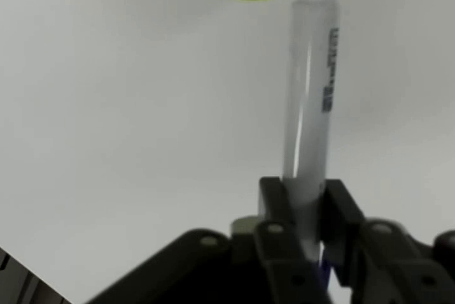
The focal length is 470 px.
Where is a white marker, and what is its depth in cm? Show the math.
Position in the image: (315, 8)
Edge pixels: (286, 119), (328, 121)
Apparent size = √((328 - 286)² + (121 - 119)²) = 42 px
True size ≈ 1.3 cm
Depth = focal length · true size / apparent size = 470 · 1.3 / 42 = 14.5 cm
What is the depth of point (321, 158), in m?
0.150
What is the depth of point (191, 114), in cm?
37.7
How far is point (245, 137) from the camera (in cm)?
38.2
